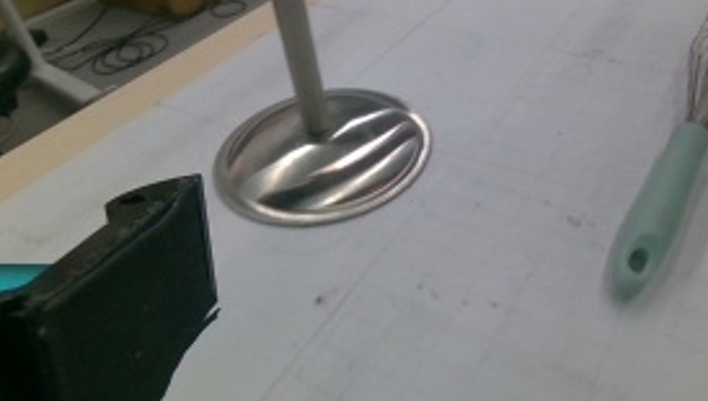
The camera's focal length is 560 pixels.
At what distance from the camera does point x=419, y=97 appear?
42.3 cm
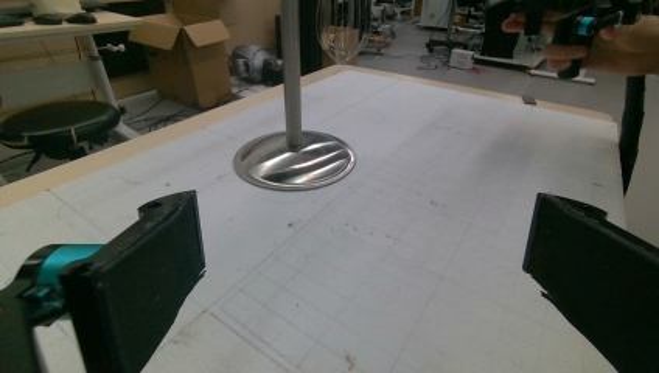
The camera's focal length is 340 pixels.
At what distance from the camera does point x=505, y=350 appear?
21.2 cm
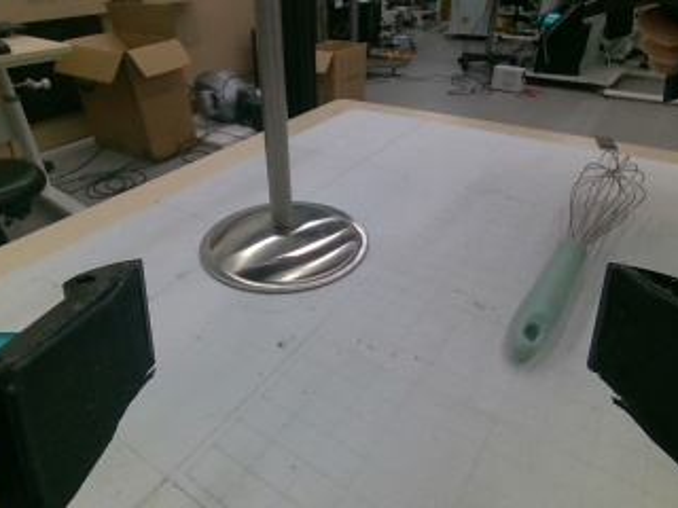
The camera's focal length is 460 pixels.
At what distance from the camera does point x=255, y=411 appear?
25.9 cm
